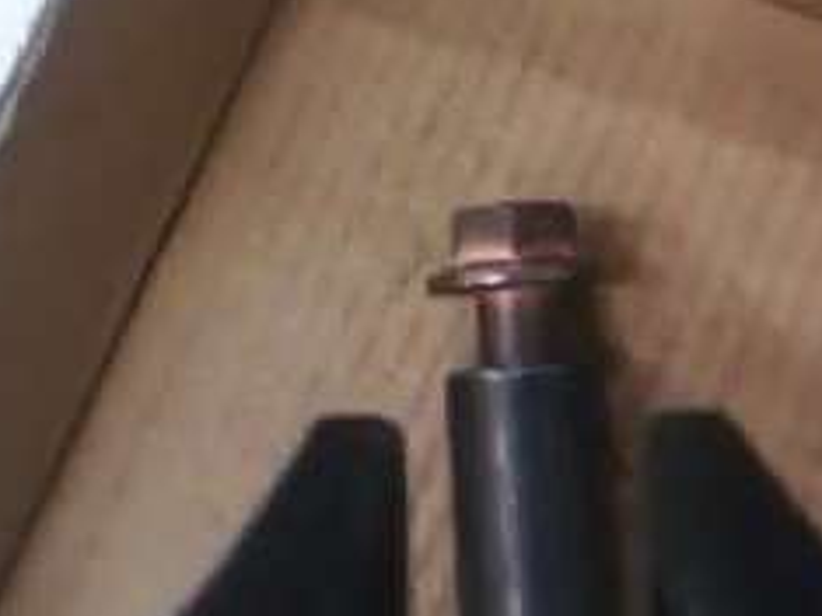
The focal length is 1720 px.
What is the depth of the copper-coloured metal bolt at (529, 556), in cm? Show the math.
Real size ≈ 1.8 cm
Edges: (458, 562), (618, 549)
Apparent size = √((618 − 458)² + (562 − 549)²) = 161 px
Distance = focal length × real size ÷ apparent size = 1720 × 1.8 ÷ 161 = 19.2 cm
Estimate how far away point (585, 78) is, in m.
0.22
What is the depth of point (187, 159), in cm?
22.6
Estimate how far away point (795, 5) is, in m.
0.21
